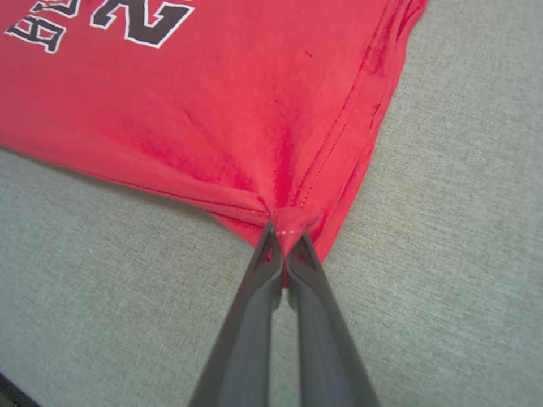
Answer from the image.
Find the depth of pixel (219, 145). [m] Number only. 0.147
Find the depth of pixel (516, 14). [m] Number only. 0.174
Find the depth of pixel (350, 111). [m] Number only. 0.145
